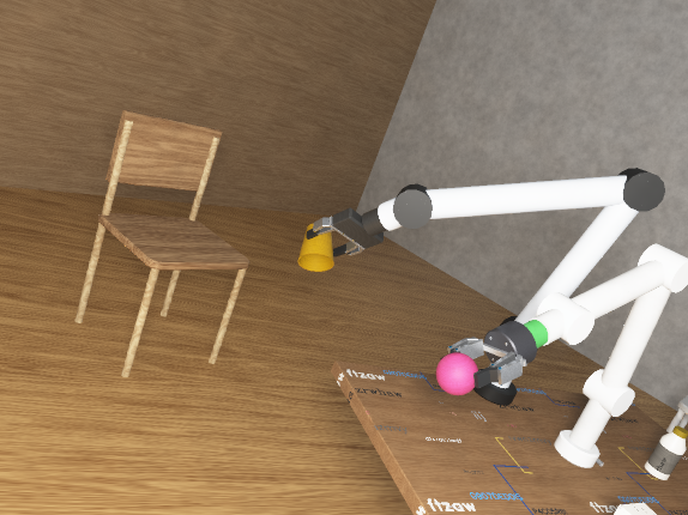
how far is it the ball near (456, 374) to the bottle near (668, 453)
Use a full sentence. As the crow flies, the ball near (456, 374) to the bottle near (668, 453) is 2.3 ft.
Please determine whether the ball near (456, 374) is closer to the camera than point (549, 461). Yes
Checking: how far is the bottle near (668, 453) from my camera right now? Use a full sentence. Judging by eye, the bottle near (668, 453) is 4.4 ft from the camera.
